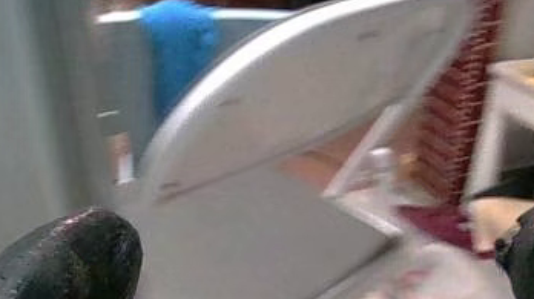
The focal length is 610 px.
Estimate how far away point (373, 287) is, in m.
0.816
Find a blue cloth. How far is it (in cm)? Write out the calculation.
Location: (180, 29)
Edges: (153, 62), (215, 51)
Size in pixels = √((215 − 153)² + (62 − 51)²) = 63 px
Actual size ≈ 9.7 cm
Distance = focal length × actual size / size in pixels = 610 × 9.7 / 63 = 93.9 cm
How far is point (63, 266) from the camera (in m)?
0.078
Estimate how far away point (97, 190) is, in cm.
48.6
